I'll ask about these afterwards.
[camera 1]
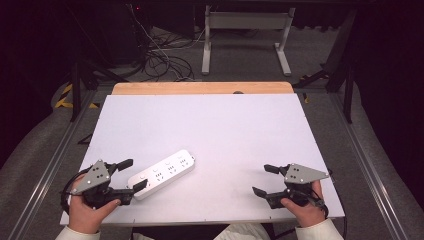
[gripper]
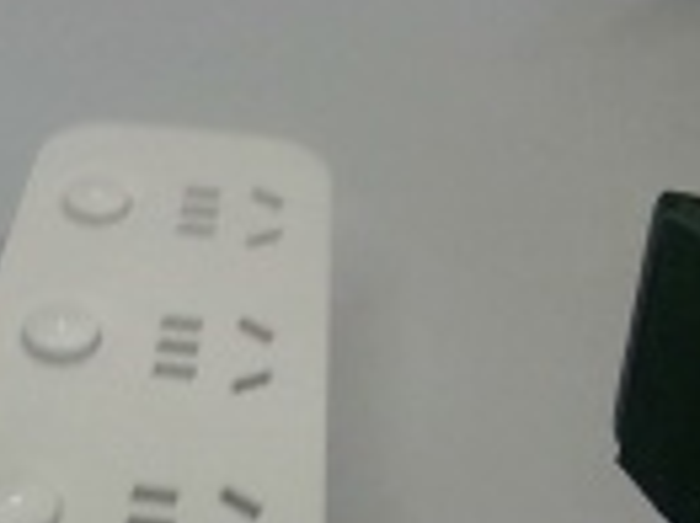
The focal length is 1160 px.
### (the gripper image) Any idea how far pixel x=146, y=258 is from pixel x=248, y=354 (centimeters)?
3.5 centimeters.

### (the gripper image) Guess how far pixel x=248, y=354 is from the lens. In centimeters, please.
22.5 centimeters.

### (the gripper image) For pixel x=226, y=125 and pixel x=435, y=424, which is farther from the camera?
Pixel x=226, y=125.

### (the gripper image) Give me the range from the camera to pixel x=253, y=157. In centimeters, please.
27.4 centimeters.

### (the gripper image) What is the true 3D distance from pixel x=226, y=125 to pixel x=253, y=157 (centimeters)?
6.7 centimeters.

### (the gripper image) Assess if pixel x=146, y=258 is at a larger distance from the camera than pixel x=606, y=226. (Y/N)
N.

